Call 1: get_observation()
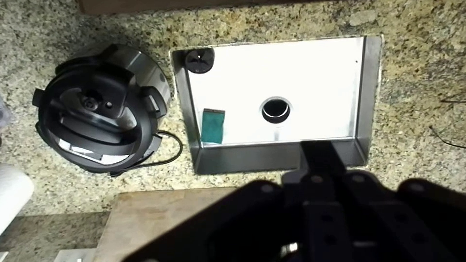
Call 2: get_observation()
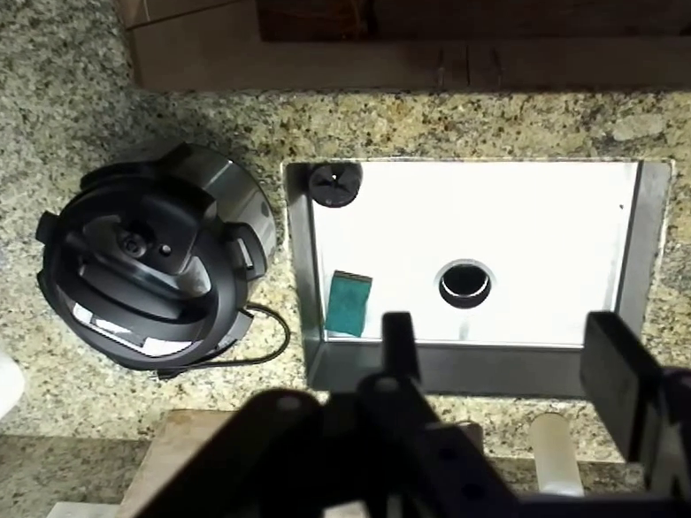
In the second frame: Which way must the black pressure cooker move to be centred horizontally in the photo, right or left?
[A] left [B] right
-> [B] right
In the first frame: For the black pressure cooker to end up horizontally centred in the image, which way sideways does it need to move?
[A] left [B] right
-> [B] right
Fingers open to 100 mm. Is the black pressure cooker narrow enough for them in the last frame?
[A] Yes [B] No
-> [B] No
